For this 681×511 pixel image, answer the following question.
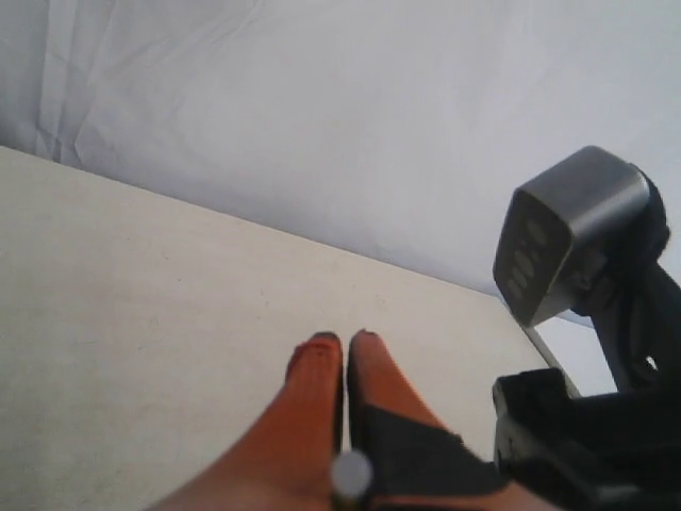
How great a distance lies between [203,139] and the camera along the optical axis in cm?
61.1

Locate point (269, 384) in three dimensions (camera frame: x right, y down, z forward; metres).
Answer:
(-0.061, 0.134, 0.462)

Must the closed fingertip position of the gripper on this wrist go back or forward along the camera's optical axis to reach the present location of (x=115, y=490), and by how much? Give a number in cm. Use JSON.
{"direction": "forward", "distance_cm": 20.5}

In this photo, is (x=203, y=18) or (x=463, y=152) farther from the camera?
(x=463, y=152)

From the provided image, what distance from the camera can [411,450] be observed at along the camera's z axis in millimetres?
72

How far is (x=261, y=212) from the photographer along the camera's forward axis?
69.7 cm

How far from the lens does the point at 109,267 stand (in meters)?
0.458

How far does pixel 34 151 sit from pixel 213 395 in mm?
342

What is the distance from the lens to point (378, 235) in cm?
78.2

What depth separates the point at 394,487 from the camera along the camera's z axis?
62 mm

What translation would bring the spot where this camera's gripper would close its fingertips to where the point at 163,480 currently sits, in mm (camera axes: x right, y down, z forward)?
(-117, 131, 227)

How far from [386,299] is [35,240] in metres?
0.417

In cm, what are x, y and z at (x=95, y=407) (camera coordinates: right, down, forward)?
(-16.4, 11.8, 35.7)

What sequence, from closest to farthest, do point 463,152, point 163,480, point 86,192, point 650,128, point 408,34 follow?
point 163,480
point 86,192
point 408,34
point 463,152
point 650,128

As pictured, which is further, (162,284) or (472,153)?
(472,153)

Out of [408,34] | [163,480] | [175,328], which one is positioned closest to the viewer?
[163,480]

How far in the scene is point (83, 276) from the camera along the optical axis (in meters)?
0.434

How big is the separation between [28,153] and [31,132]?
0.025 meters

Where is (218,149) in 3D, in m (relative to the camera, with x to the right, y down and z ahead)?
(-0.143, -0.098, 0.623)

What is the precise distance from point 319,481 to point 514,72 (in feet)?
2.241

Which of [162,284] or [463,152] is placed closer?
[162,284]

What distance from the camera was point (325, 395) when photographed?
8.8cm

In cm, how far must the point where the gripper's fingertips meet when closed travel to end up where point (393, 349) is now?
51.0

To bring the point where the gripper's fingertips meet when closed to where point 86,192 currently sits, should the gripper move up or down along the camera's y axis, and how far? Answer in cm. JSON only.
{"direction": "up", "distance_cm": 7.1}

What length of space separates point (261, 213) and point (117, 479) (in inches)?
16.16

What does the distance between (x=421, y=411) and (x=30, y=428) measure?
32.6 centimetres

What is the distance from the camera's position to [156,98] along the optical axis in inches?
22.32
